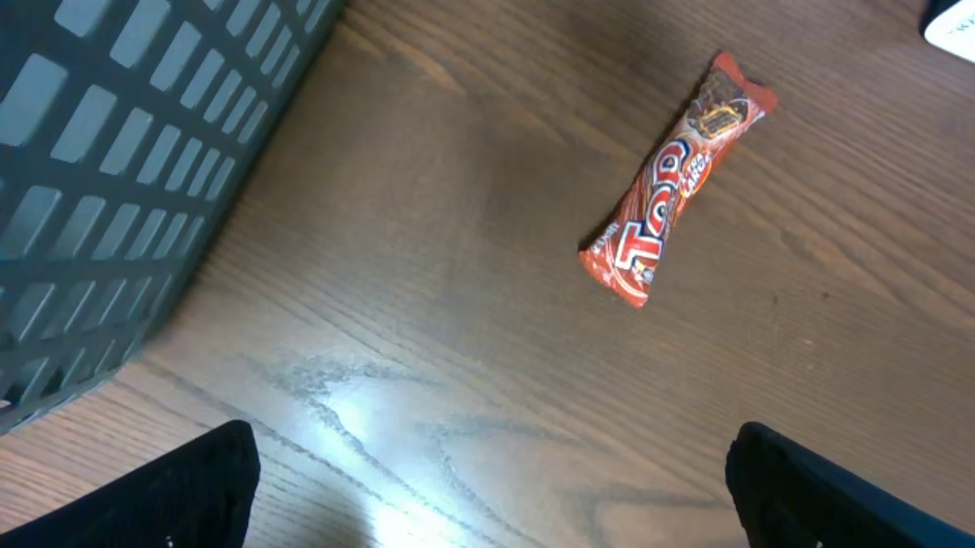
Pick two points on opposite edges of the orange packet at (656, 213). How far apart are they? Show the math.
Real size ≈ 17.8 cm
Endpoints: (607, 285), (749, 81)
Size in pixels = √((749 − 607)² + (285 − 81)²) = 249 px
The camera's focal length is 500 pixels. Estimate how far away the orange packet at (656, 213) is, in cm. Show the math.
Distance = focal length × real size / size in pixels = 500 × 17.8 / 249 = 35.7 cm
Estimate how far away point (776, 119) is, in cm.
35.1
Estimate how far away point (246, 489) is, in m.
0.097
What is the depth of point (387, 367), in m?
0.333
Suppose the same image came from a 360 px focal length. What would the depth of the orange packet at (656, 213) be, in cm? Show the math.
Distance = focal length × real size / size in pixels = 360 × 17.8 / 249 = 25.7 cm
